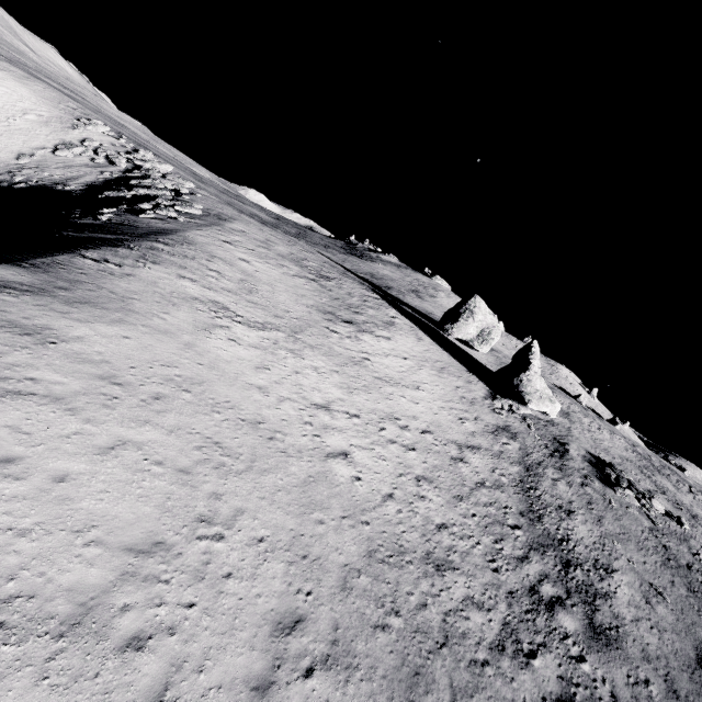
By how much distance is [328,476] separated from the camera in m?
15.0

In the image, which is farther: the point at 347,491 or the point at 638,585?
the point at 638,585

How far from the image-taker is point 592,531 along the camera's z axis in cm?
2234

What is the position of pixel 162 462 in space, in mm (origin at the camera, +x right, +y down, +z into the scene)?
(-5749, 3402, 10727)

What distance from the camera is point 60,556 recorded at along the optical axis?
7395 millimetres

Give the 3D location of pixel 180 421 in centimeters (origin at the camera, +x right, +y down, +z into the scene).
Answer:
(-599, 249, 1234)

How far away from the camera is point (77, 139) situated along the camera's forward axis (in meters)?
43.4

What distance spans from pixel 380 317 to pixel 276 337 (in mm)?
17265

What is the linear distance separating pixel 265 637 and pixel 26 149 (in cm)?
5546

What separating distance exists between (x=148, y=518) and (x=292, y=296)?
810 inches

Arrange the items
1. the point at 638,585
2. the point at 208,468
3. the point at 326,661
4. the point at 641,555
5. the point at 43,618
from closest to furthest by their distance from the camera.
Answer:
the point at 43,618
the point at 326,661
the point at 208,468
the point at 638,585
the point at 641,555

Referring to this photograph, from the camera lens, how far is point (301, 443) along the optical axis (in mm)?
15609

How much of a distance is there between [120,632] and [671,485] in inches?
1928

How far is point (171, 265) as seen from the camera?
20.7m

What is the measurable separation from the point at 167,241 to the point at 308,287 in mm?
12064

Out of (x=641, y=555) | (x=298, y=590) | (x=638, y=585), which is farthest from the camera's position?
(x=641, y=555)

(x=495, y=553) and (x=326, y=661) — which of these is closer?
(x=326, y=661)

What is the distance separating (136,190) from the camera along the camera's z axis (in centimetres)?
3244

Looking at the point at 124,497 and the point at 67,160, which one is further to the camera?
the point at 67,160

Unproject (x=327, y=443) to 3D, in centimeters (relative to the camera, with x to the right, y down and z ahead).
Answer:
(-112, 441, 1669)

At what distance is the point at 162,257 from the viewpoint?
2109 cm

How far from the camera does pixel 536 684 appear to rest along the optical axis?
1215 cm

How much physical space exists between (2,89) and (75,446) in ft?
206
